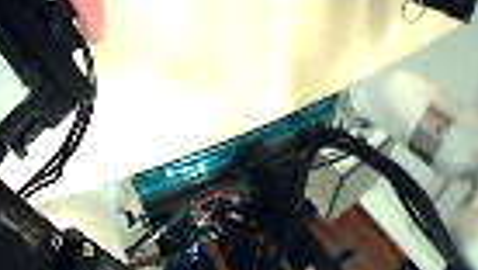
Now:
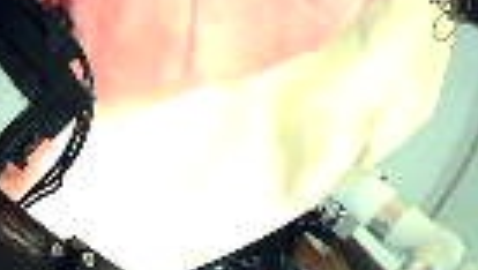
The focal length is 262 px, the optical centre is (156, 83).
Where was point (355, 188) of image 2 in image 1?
[382, 91]
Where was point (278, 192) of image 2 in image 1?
[263, 21]
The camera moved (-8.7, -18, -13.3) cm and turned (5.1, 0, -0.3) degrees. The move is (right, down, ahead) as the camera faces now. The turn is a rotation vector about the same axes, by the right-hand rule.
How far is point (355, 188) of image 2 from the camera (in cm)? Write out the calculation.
In image 1: (382, 91)
Lens distortion: too large to triangulate
Estimated depth ≈ 41.9 cm
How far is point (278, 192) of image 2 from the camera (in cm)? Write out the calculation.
In image 1: (263, 21)
Lens distortion: too large to triangulate
Estimated depth ≈ 32.5 cm
